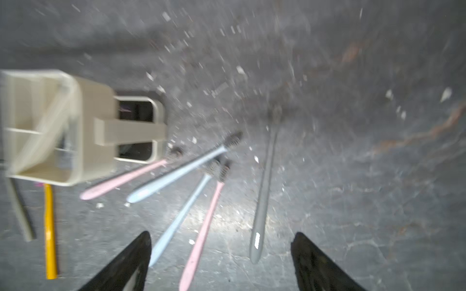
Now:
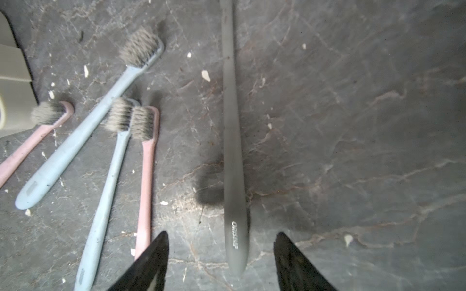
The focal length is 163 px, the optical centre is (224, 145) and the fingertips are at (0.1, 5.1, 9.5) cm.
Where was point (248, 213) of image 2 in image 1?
[264, 230]
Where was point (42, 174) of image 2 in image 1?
[151, 185]
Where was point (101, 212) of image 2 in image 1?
[181, 214]
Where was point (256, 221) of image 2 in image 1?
[267, 235]
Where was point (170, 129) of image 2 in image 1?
[232, 179]
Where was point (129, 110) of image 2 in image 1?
[216, 166]
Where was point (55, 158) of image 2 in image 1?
[162, 178]
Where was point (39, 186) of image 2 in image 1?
[148, 192]
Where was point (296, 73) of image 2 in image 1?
[298, 169]
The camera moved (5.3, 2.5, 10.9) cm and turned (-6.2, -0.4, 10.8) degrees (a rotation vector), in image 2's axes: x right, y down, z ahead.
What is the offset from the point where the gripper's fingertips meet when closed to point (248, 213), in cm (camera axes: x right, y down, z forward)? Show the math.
Match in image 1: (264, 230)
Lens distortion: small, but non-square pixels can throw off triangulation
Estimated depth ≈ 10.9 cm
Right of the camera ≈ 1.6 cm
Down from the camera ≈ 4.2 cm
Offset = (right, down, depth) - fingertips = (1.6, 4.2, 10.9) - (0.1, 5.1, 9.5) = (1.5, -0.9, 1.4) cm
Between the fingers? no
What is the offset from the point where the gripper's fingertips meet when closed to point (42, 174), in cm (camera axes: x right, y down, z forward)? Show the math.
Match in image 1: (151, 185)
Lens distortion: small
Corrected for the turn = (151, 185) rotated by (6.2, 0.4, -10.8) degrees = (161, 179)
Shift in x = 161 - 42 = 119 px
Pixels from centre = 161 - 224 = -63 px
Depth = (focal length × move right - pixels from centre × move ahead) / shift = (163 × 5.3 - (-63) × 10.9) / 119 = (863.9 - (-686.7)) / 119 = 1550.6 / 119 = 13.0 cm
Right of the camera = (x - centre x) × depth / focal length = (42 - 224) × 13.0 / 163 = -14.5 cm
Down from the camera = (y - centre y) × depth / focal length = (174 - 145) × 13.0 / 163 = 2.3 cm
Offset = (right, down, depth) - fingertips = (-14.5, 2.3, 13.0) - (0.1, 5.1, 9.5) = (-14.6, -2.8, 3.5) cm
Between the fingers? no
